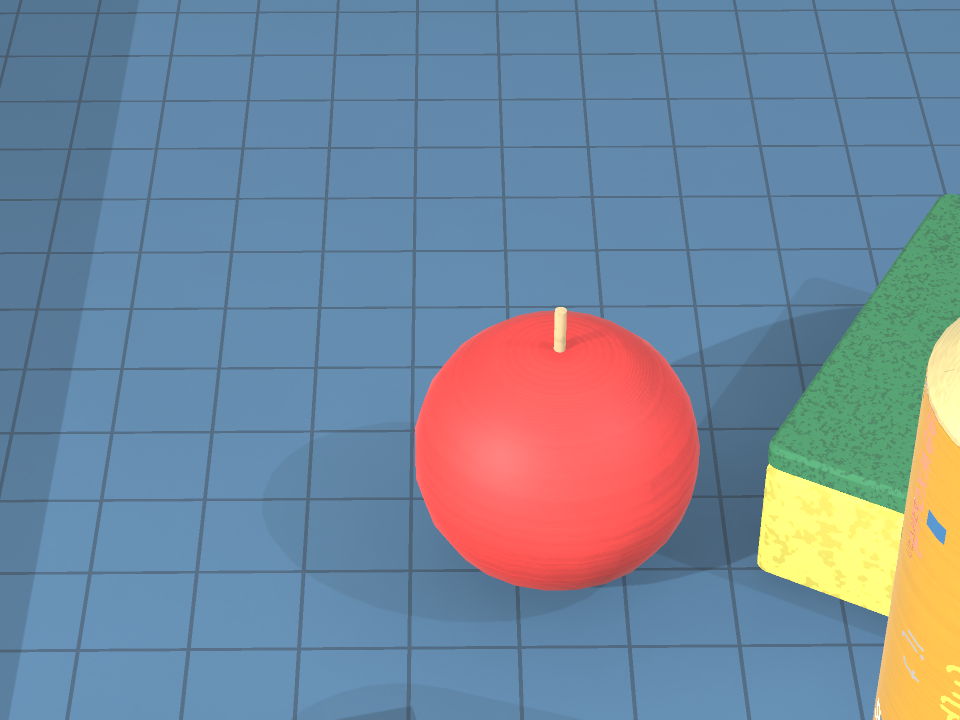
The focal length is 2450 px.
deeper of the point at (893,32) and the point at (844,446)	The point at (893,32)
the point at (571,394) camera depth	504 mm
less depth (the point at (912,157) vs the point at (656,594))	The point at (656,594)
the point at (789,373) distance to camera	595 mm
